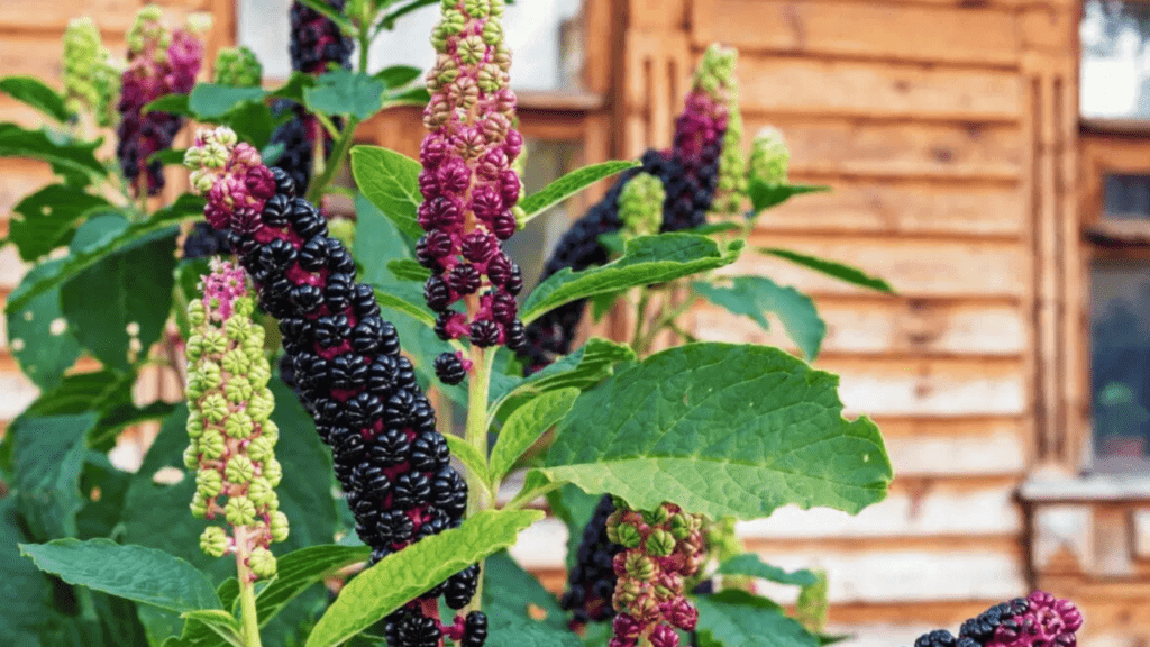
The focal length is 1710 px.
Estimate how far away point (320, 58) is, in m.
0.87
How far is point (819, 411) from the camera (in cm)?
48.6
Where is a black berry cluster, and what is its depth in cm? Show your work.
Position in the image: (357, 393)
Opposite edges: (272, 172), (437, 638)
Span in pixels = √((437 − 272)² + (638 − 172)²) = 494 px
Actual span ≈ 13.8 cm
Depth = focal length × actual span / span in pixels = 1710 × 13.8 / 494 = 47.8 cm
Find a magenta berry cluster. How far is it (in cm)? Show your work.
Position in the image: (146, 85)
Opposite edges: (137, 191), (160, 11)
Span in pixels = √((160 − 137)² + (191 − 11)²) = 181 px
Actual span ≈ 9.8 cm
Depth = focal length × actual span / span in pixels = 1710 × 9.8 / 181 = 92.6 cm
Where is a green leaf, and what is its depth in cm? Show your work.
Position in the image: (721, 436)
Opposite edges: (559, 426), (883, 447)
Span in pixels = √((883 − 559)² + (447 − 426)²) = 325 px
Actual span ≈ 9.5 cm
Depth = focal length × actual span / span in pixels = 1710 × 9.5 / 325 = 50.0 cm
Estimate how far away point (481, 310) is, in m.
0.52
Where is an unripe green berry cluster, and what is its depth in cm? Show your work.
Position in the image: (233, 420)
Opposite edges: (217, 260), (255, 574)
Span in pixels = √((255 − 217)² + (574 − 260)²) = 316 px
Actual span ≈ 8.7 cm
Depth = focal length × actual span / span in pixels = 1710 × 8.7 / 316 = 47.1 cm
